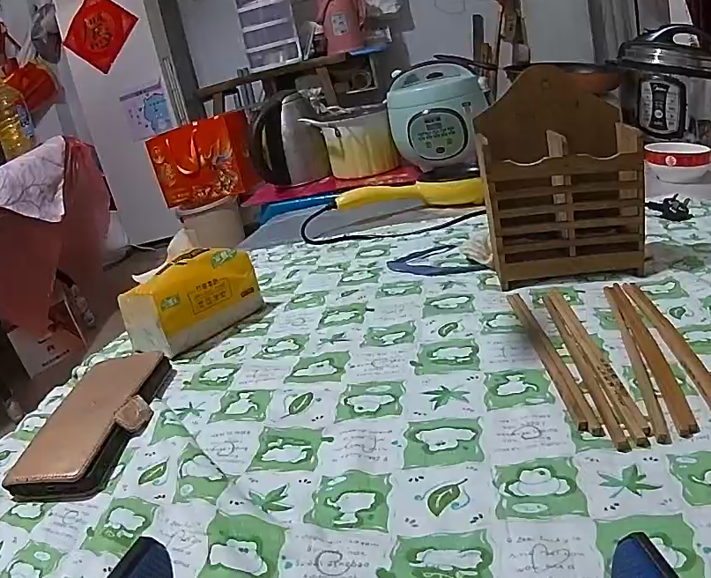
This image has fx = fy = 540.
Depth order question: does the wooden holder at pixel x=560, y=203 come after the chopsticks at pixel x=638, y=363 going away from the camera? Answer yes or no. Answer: yes
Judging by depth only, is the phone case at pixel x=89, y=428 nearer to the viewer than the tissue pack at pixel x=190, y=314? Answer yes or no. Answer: yes
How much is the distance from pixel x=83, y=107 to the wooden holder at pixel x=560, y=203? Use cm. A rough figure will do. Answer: approximately 268 centimeters
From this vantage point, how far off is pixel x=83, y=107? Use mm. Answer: approximately 2431 millimeters
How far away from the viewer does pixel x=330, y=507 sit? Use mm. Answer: approximately 255 millimeters
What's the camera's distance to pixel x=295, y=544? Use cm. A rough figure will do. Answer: approximately 23 centimeters
